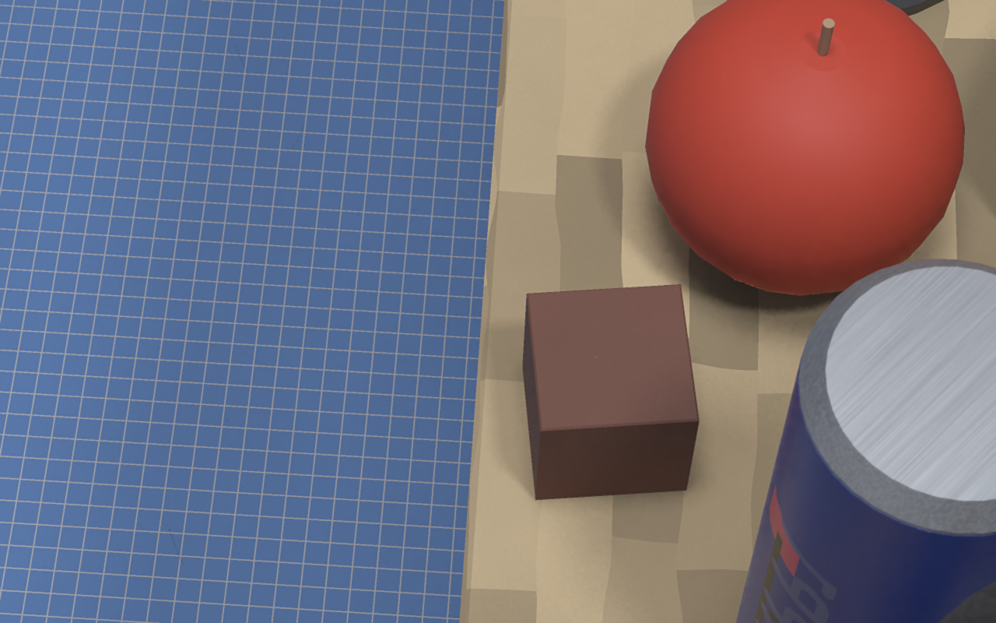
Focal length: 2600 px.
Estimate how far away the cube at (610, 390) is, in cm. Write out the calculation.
Physical size ≈ 4.6 cm
Opposite edges: (604, 289), (617, 495)
Apparent size = √((617 - 604)² + (495 - 289)²) = 206 px
Depth = focal length × physical size / apparent size = 2600 × 4.6 / 206 = 58.1 cm
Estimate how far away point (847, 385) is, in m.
0.44
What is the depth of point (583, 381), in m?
0.55
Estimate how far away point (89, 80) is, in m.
1.65
